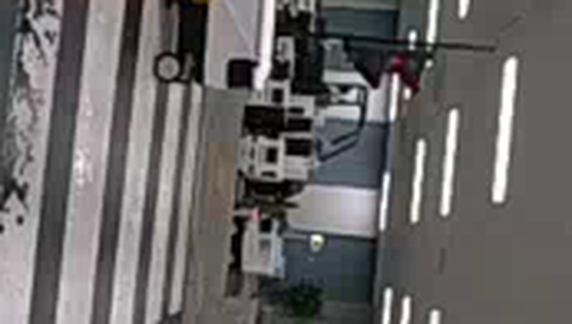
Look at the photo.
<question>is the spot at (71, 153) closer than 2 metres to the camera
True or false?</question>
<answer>False.</answer>
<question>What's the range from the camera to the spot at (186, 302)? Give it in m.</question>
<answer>6.54 metres.</answer>
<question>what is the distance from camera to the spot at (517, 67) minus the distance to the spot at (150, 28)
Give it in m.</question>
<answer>2.16 metres.</answer>
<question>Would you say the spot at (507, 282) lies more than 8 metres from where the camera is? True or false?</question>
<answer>False.</answer>
